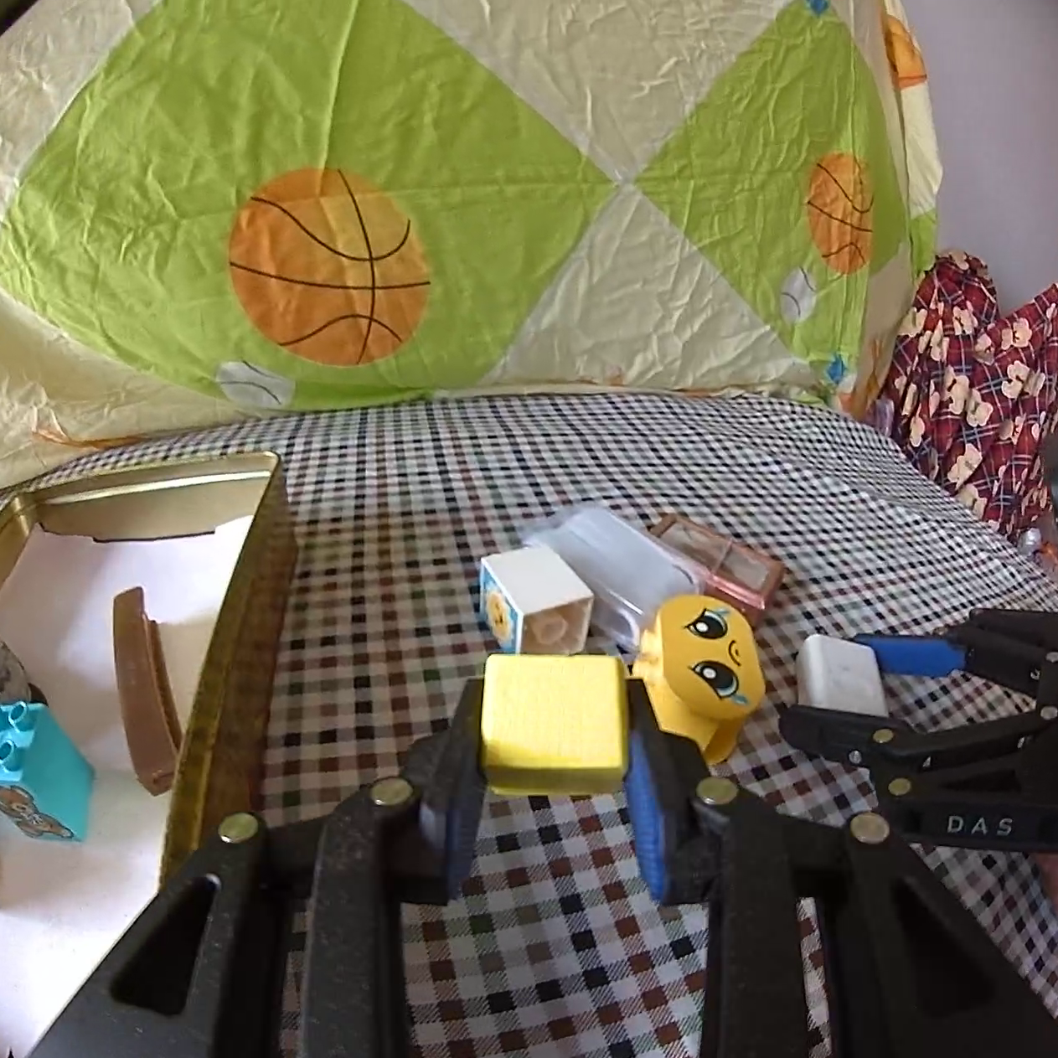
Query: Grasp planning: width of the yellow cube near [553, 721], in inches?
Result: Somewhere near 1.2 inches.
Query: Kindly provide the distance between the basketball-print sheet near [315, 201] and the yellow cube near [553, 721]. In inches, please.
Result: That's roughly 14.6 inches.
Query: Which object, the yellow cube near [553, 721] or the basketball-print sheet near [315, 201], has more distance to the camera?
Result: The basketball-print sheet is deeper.
